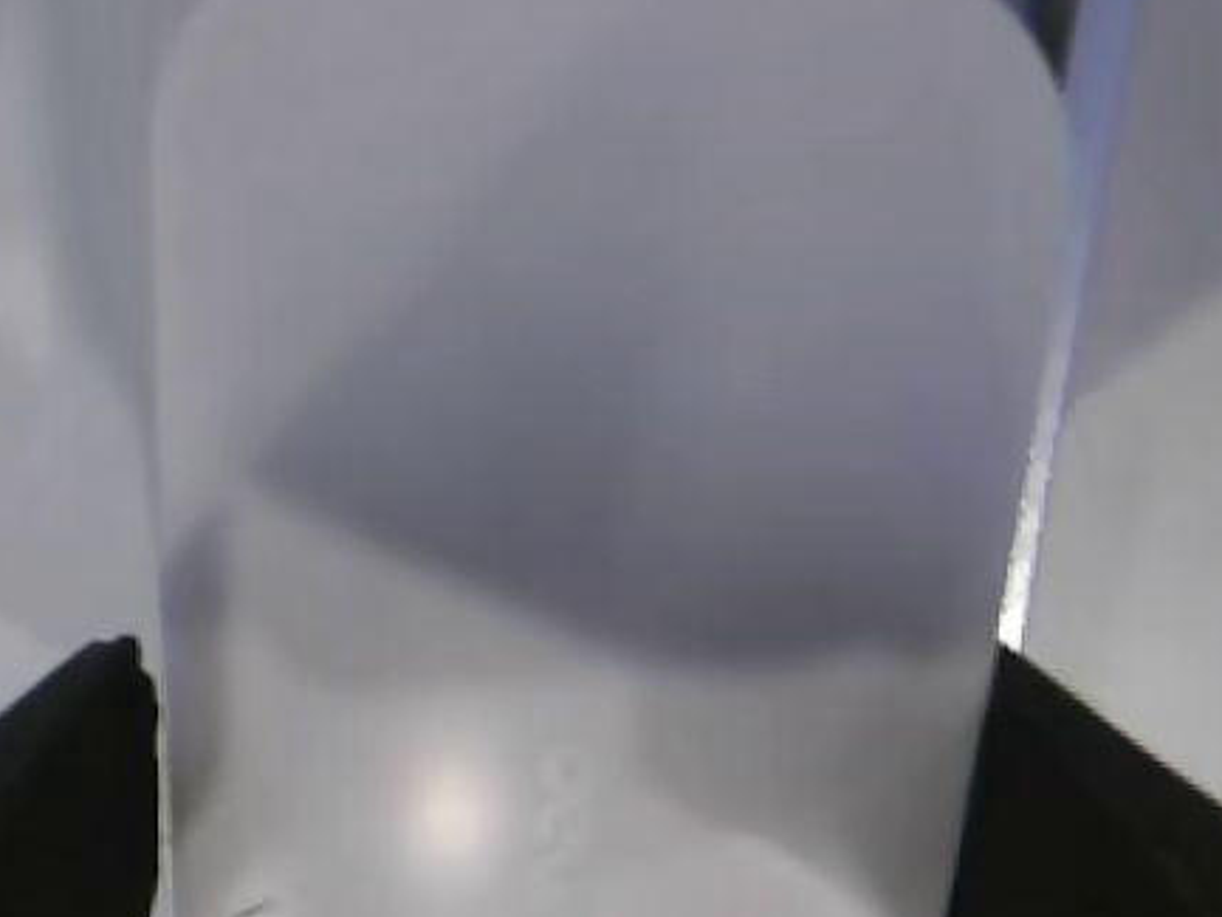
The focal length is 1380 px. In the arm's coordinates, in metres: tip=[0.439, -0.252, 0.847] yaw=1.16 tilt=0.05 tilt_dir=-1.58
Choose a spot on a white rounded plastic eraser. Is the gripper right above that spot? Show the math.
White rounded plastic eraser: at (591, 514)
Going straight down, the gripper lands at: (526, 721)
Gap right in the image ≈ 0.005 m
Gap up in the image ≈ 0.027 m
Image right, in the arm's axes = (cos(yaw), sin(yaw)) = (cos(1.16), sin(1.16)) = (0.399, 0.917)
Image up, in the arm's axes = (-sin(yaw), cos(yaw)) = (-0.917, 0.399)
Move = gap right · image right + gap up · image up = 0.005 · (0.399, 0.917) + 0.027 · (-0.917, 0.399) = (-0.023, 0.015) m
New position = tip + move = (0.439, -0.252) + (-0.023, 0.015) = (0.416, -0.237) m
Distance to move = √((-0.023)² + 0.015²) = 0.027 m
Lined up (within 0.02 m)? 0.027 ≥ 0.02, so no
